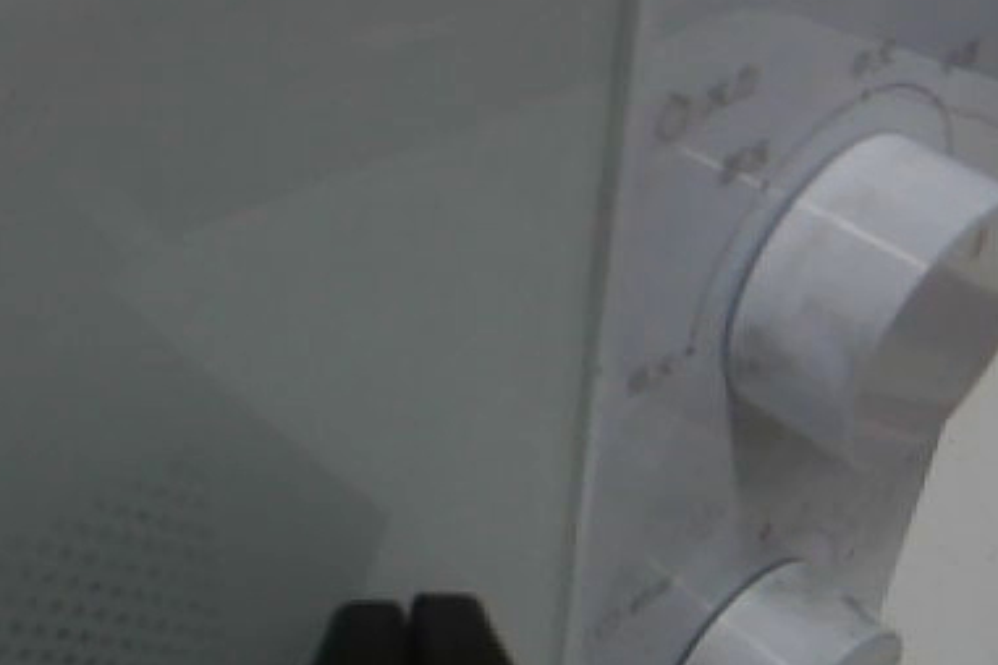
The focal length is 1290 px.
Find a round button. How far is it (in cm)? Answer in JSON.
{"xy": [891, 278], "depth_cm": 15.0}
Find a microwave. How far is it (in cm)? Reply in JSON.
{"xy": [150, 215], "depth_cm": 9.1}
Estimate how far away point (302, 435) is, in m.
0.113
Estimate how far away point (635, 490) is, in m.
0.169
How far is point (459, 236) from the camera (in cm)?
11.7
